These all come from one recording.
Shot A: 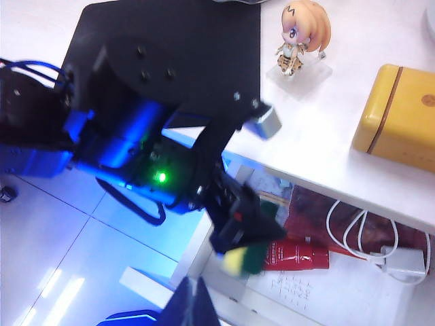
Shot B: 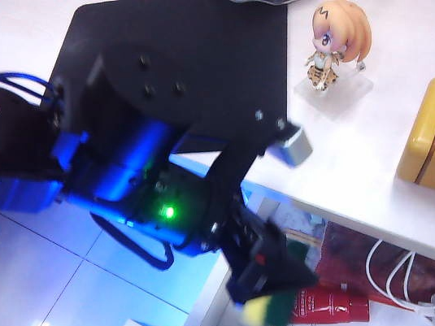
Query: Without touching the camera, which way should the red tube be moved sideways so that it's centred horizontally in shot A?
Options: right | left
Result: left
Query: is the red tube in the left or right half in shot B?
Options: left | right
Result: right
